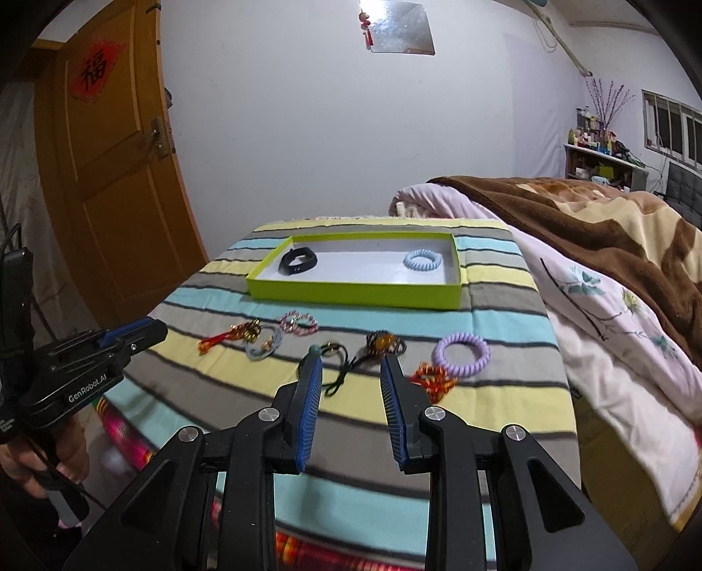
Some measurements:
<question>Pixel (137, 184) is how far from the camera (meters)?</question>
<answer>0.835 meters</answer>
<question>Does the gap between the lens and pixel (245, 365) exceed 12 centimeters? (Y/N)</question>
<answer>Y</answer>
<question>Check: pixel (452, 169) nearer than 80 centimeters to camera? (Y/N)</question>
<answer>N</answer>
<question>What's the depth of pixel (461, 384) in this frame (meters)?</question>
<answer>0.210 meters</answer>
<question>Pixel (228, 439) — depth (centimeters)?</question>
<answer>7.0 centimeters</answer>
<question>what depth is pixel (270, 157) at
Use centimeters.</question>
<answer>122.3 centimeters</answer>
